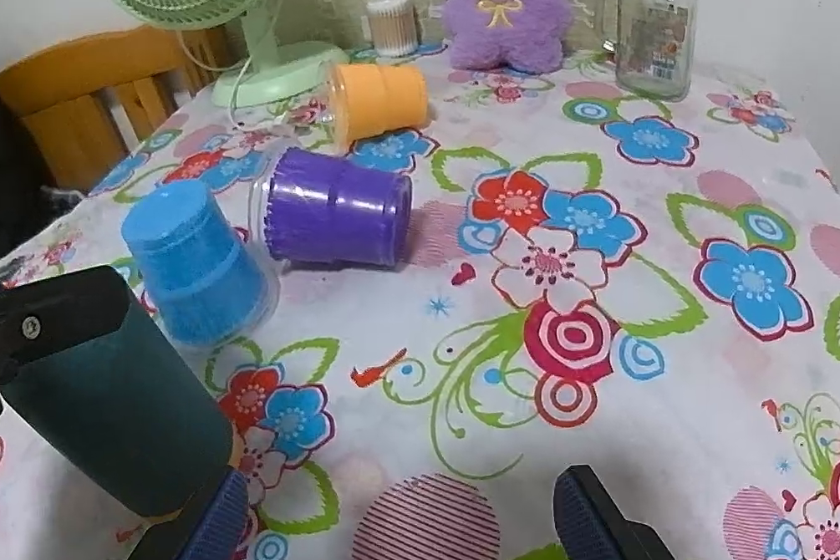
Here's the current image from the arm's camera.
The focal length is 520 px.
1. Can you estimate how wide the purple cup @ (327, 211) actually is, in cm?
8cm
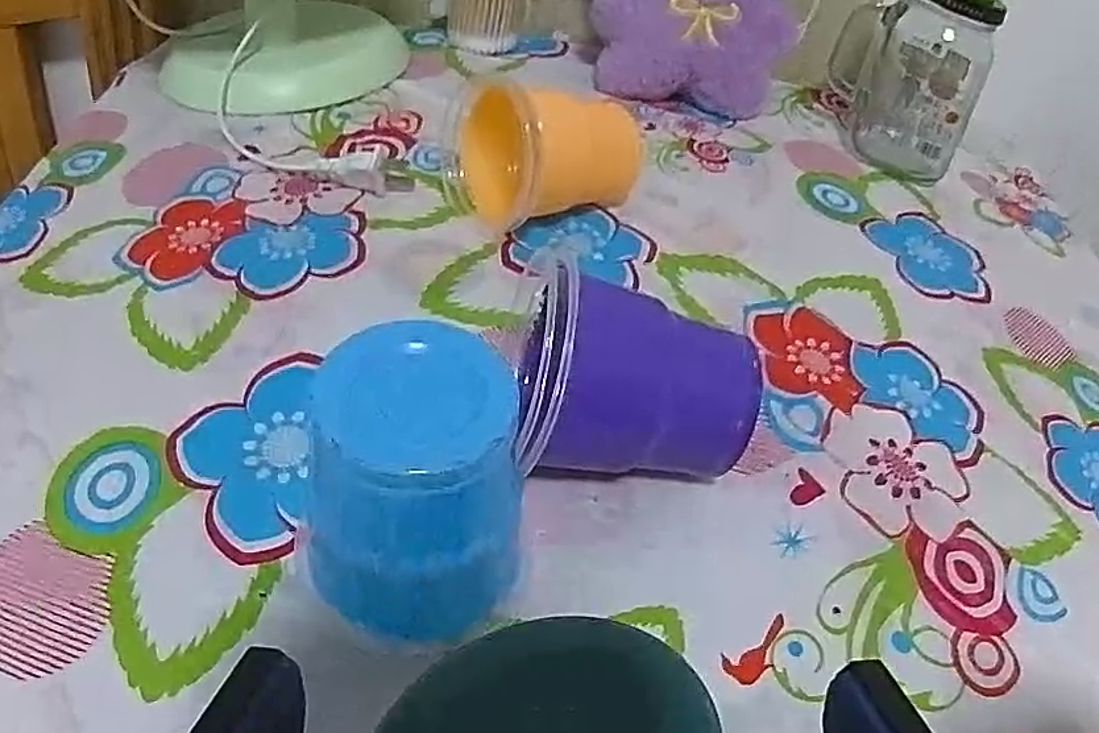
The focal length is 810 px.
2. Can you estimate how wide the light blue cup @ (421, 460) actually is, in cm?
6cm
